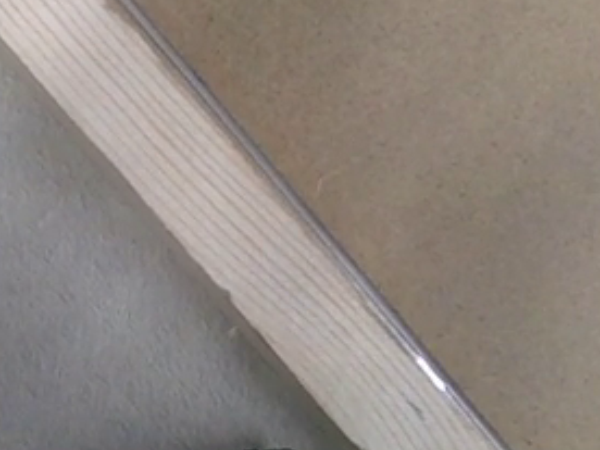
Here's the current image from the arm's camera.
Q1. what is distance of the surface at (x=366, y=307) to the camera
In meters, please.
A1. ~0.140 meters

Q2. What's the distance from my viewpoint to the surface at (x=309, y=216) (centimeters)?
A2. ~14.8 centimeters

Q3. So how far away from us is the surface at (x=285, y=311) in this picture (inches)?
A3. ~5.3 inches

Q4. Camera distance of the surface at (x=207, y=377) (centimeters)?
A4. ~15.0 centimeters

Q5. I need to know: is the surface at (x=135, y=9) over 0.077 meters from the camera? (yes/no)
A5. yes

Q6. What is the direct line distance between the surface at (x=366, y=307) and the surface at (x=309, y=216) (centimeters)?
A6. ~1.8 centimeters

